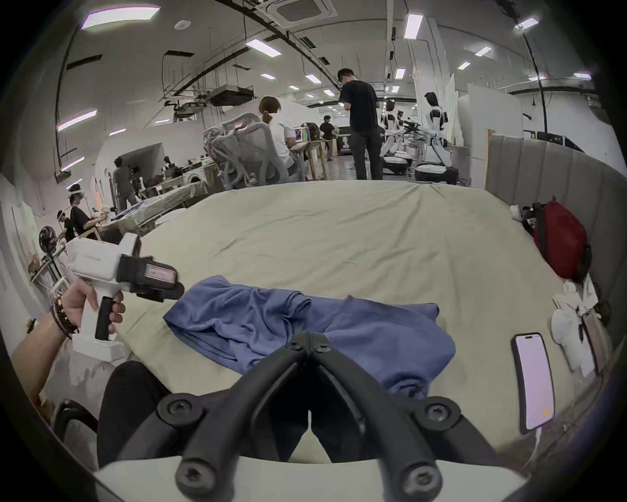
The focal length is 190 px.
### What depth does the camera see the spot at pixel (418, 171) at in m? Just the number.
2.40

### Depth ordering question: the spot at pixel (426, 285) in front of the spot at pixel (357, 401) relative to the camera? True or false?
false

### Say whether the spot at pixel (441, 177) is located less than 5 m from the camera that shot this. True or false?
true

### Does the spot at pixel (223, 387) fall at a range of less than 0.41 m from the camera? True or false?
true

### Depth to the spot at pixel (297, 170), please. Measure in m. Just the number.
1.55

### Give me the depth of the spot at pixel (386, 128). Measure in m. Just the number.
2.93

